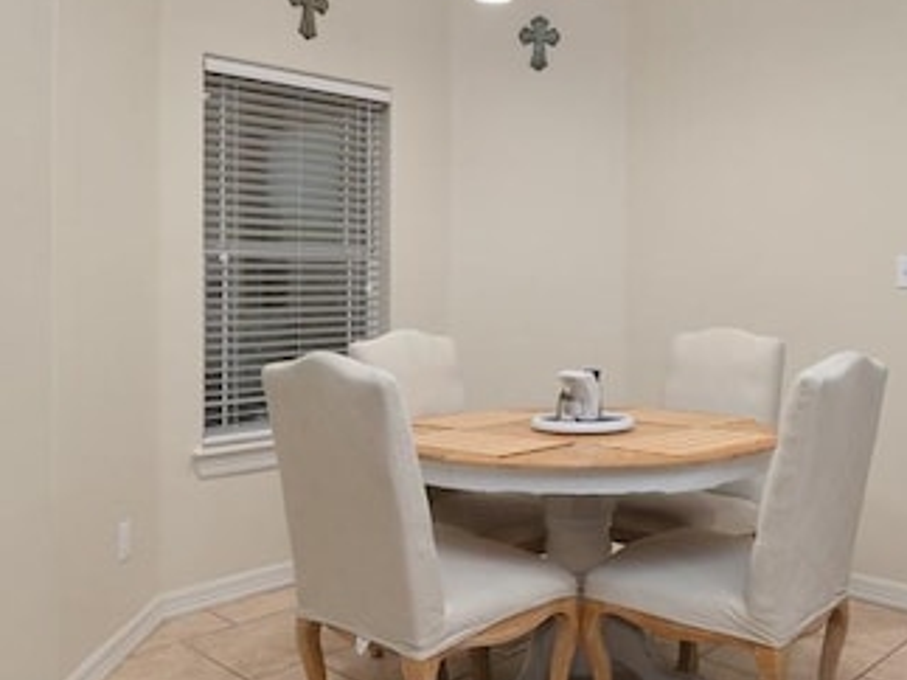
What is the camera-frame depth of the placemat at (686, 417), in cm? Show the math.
Edges: (634, 421), (762, 422)
Real size across the line of sight ≈ 39.2 cm
Size in the image = √((762 - 634)² + (422 - 421)²) = 128 px
Focal length ≈ 930 px
Distance = focal length · real size / size in the image = 930 · 39.2 / 128 = 284.8 cm
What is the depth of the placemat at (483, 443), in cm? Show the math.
Edges: (414, 438), (566, 445)
Real size across the line of sight ≈ 39.2 cm
Size in the image = √((566 - 414)² + (445 - 438)²) = 152 px
Distance = focal length · real size / size in the image = 930 · 39.2 / 152 = 239.8 cm
